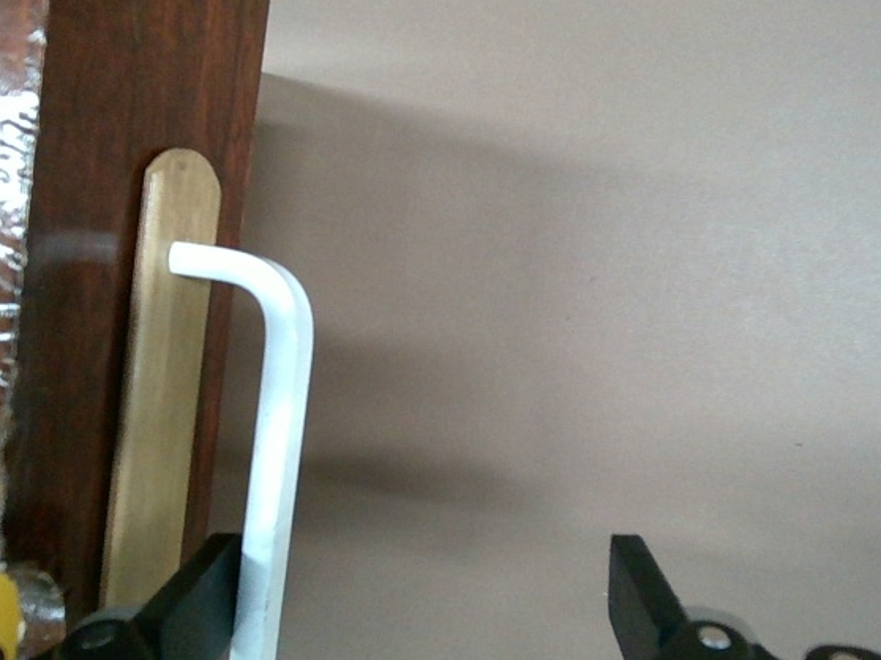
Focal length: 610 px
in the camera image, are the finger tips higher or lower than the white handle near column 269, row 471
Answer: lower
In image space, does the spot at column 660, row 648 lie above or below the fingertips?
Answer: below
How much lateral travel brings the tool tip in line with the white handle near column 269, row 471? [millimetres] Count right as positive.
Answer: -35
